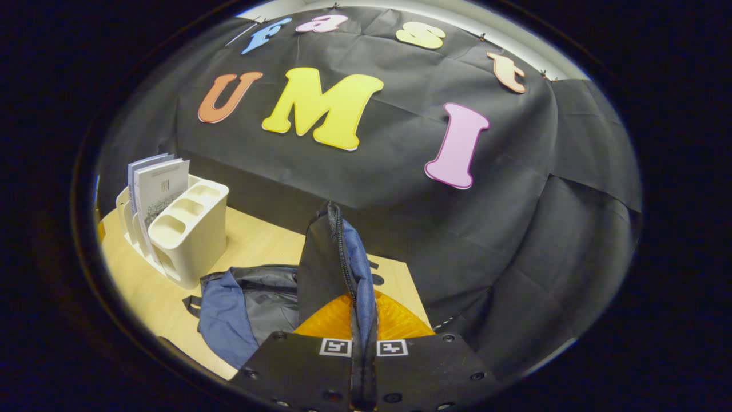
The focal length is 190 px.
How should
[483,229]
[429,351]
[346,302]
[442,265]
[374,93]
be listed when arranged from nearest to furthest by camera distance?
[429,351] < [346,302] < [374,93] < [483,229] < [442,265]

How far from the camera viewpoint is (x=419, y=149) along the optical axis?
49.7 centimetres

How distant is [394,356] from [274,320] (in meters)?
0.332

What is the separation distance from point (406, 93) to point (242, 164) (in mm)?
621

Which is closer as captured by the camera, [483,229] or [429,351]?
[429,351]

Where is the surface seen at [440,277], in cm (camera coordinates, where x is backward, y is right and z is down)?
(-65.4, 30.2, 23.9)

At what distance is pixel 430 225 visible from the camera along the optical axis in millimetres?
596

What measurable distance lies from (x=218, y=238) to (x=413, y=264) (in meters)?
0.636

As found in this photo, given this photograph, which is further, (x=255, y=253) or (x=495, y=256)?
(x=495, y=256)

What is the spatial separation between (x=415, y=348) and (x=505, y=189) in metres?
0.668

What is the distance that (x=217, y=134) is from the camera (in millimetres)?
501

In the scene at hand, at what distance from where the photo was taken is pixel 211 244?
0.323 m

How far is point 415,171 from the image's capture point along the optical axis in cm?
52.2

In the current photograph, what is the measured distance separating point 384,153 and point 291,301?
19.88 inches

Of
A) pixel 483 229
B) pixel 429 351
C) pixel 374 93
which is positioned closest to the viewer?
pixel 429 351

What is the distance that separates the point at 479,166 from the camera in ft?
1.600

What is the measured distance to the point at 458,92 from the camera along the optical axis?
0.423 meters

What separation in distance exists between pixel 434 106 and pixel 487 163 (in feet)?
0.867

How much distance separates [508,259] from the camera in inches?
22.00

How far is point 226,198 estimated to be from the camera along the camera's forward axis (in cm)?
35.5

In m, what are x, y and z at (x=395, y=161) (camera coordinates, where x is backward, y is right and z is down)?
(-0.520, 0.098, -0.206)

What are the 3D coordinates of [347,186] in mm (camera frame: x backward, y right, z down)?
(-560, -44, -127)

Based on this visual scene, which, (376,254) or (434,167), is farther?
(376,254)
